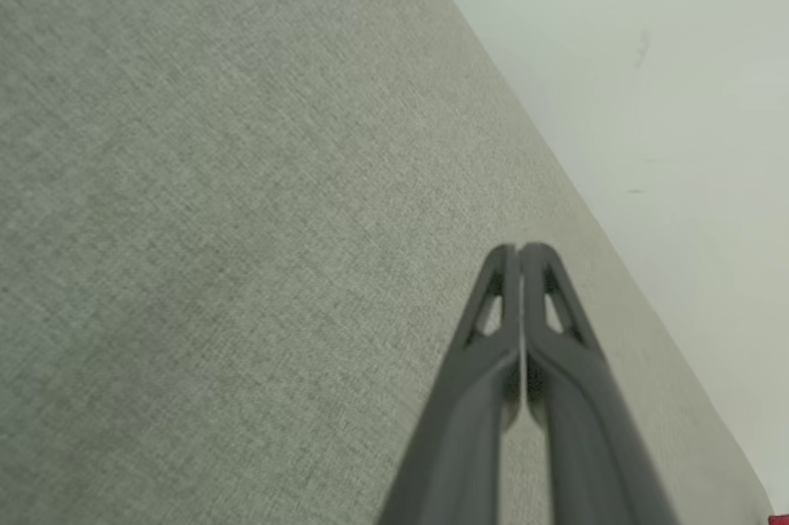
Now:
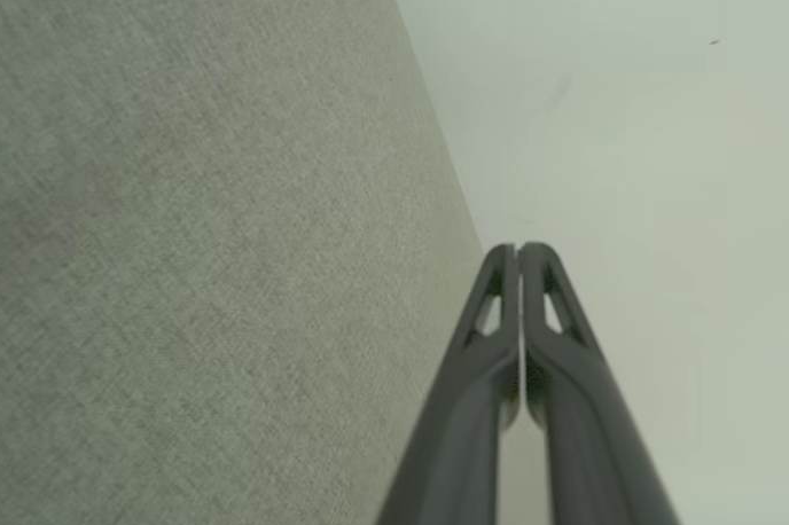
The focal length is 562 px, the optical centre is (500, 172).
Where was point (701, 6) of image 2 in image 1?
out of view
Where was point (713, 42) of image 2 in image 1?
out of view
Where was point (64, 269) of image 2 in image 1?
[222, 273]
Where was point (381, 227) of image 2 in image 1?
[487, 209]
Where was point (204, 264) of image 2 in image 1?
[335, 257]
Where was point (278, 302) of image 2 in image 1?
[406, 283]
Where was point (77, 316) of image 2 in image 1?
[240, 310]
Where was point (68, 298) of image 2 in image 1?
[230, 296]
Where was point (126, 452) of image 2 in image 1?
[304, 419]
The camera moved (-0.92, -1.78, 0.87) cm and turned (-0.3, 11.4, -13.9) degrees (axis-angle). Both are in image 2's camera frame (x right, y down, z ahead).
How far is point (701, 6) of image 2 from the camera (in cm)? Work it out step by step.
Same point in image 1: out of view, so can't triangulate
Depth: about 54.4 cm
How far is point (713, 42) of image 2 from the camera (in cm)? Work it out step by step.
Same point in image 1: out of view, so can't triangulate
Depth: about 56.0 cm
